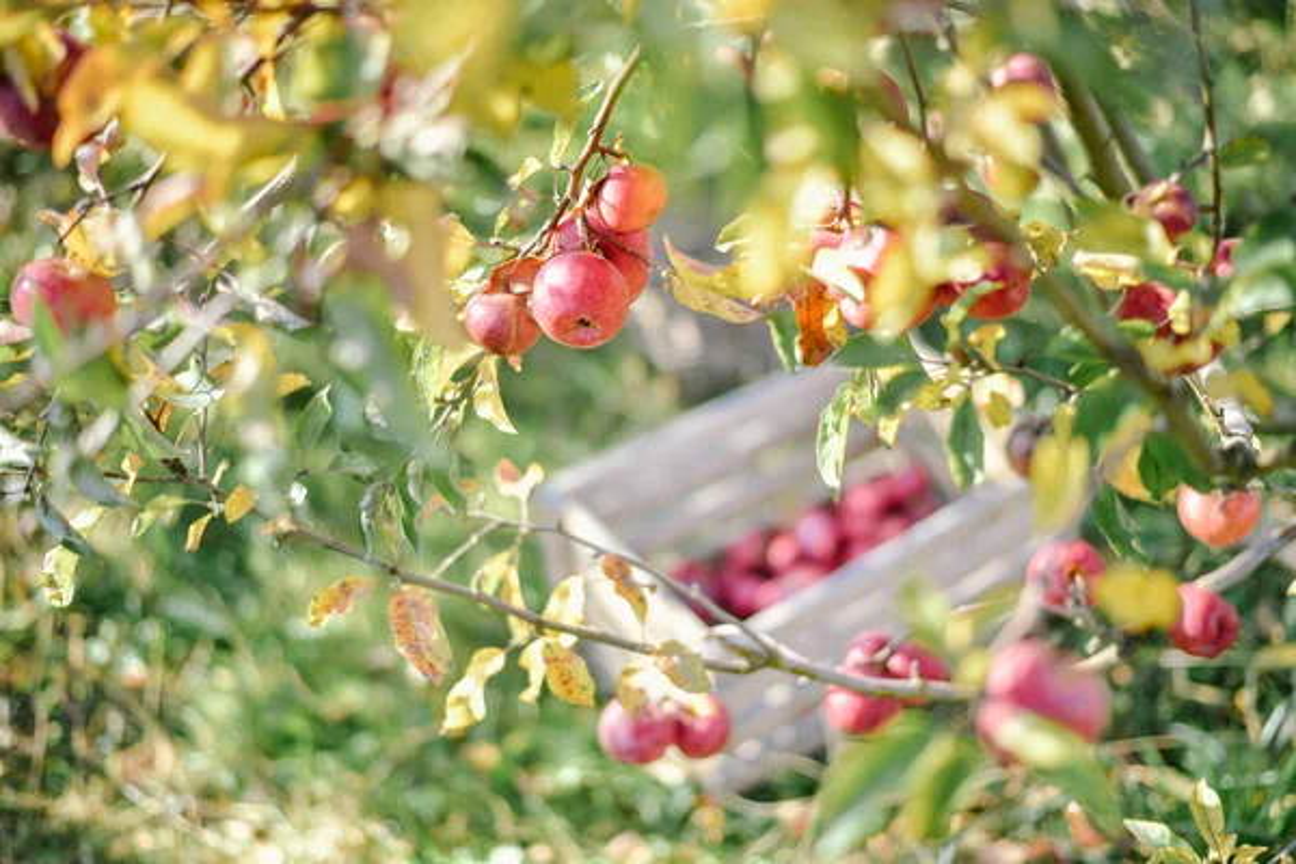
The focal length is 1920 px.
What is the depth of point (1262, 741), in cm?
173.3
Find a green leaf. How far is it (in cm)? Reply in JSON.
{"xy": [869, 783], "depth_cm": 86.6}
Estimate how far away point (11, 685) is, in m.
2.058
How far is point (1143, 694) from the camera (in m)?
1.931
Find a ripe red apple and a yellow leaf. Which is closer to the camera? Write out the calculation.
Ripe red apple: at (1042, 690), depth ≈ 93.0 cm
Yellow leaf: at (420, 631), depth ≈ 127.7 cm
Compare the depths: 93.0 < 127.7
Closer: ripe red apple
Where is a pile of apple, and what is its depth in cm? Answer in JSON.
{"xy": [811, 543], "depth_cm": 224.7}
